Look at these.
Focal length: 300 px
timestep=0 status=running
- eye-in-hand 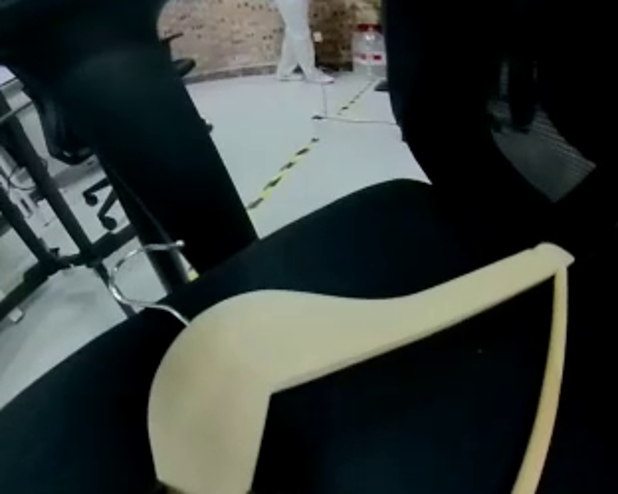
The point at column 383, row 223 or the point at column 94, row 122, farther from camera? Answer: The point at column 383, row 223.
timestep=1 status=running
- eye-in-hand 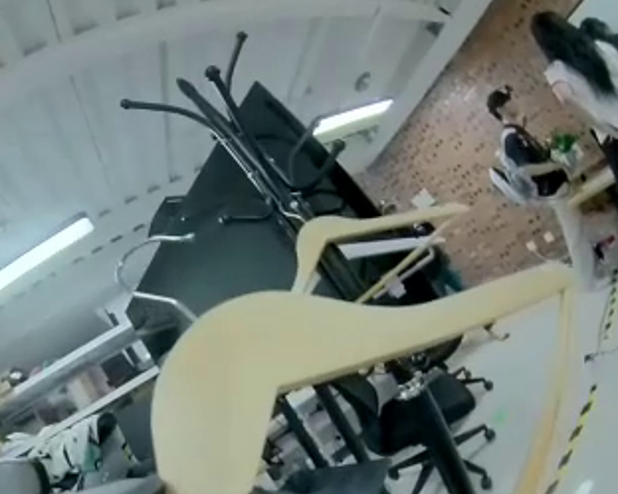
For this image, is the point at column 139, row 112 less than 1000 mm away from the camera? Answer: No.
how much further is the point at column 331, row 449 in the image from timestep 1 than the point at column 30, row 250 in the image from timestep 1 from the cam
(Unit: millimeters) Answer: 754 mm.
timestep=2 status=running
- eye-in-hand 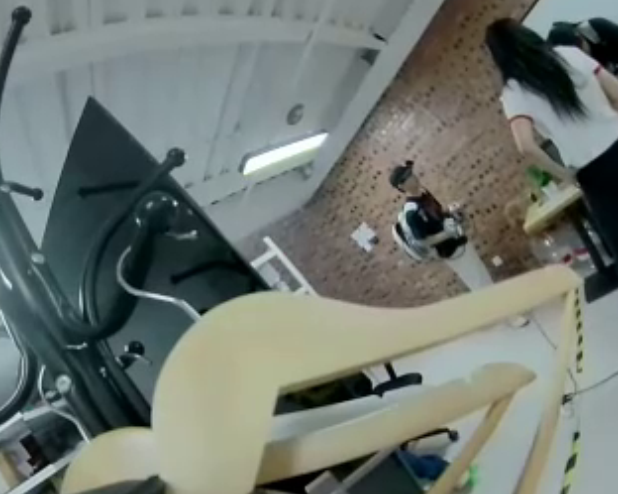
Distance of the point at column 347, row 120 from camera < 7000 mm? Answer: Yes.
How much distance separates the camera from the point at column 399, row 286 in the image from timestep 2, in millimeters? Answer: 4142 mm.
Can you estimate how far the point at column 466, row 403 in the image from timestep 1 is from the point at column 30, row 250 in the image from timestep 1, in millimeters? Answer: 2569 mm.
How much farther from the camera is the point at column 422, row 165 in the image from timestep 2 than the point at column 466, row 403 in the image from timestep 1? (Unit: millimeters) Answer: 2179 mm.
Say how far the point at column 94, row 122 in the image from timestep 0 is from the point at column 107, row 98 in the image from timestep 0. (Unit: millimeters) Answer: 14 mm.
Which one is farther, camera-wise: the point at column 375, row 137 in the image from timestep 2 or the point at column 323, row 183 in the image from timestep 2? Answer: The point at column 323, row 183 in the image from timestep 2.
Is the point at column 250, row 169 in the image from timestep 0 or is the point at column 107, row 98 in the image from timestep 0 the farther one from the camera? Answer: The point at column 250, row 169 in the image from timestep 0.
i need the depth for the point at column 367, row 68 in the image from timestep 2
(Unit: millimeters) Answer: 3405 mm.
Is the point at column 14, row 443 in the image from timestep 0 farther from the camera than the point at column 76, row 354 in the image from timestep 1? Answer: No.
